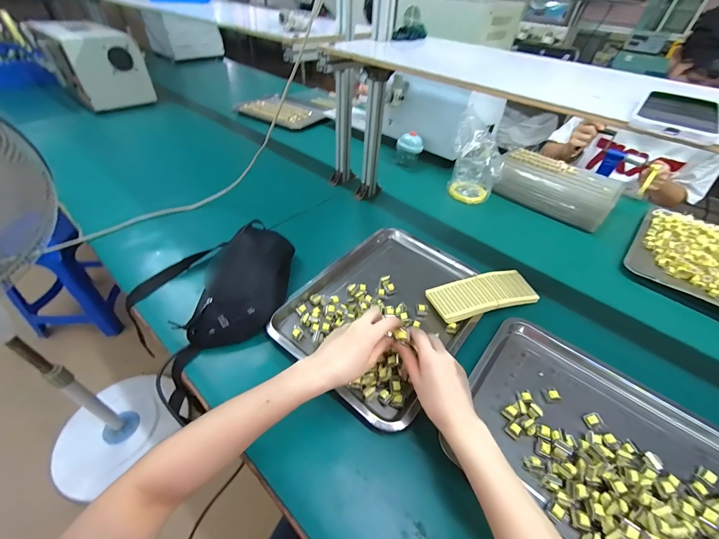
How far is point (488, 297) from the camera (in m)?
0.583
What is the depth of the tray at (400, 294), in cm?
57.6
